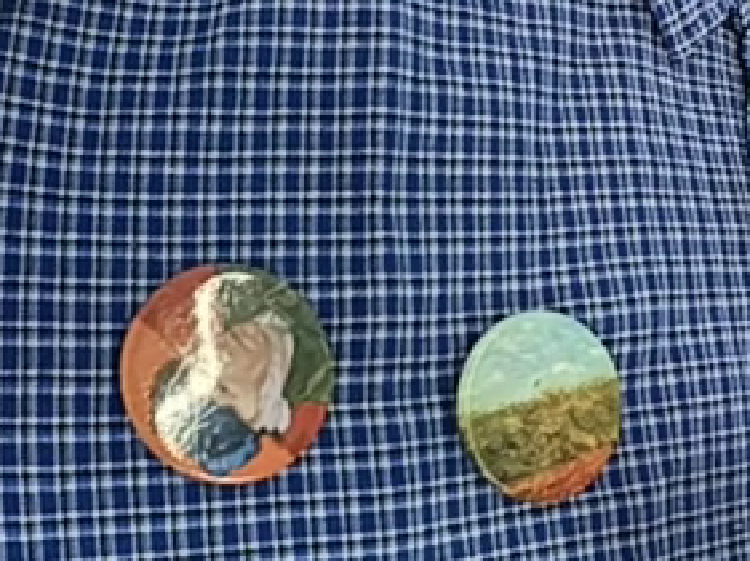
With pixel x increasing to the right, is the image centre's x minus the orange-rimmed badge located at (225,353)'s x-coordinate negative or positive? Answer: positive
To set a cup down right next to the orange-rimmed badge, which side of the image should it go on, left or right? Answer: left
